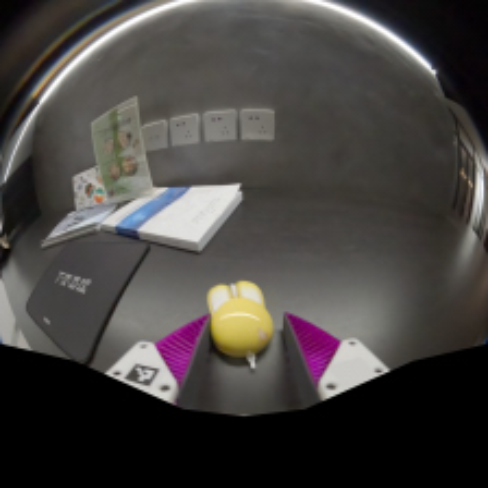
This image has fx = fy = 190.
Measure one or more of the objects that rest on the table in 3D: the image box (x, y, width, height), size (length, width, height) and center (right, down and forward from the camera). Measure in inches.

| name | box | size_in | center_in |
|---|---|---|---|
| yellow computer mouse | [207, 281, 67, 76] | [3.0, 2.2, 2.0] | [-0.2, 2.9, 7.0] |

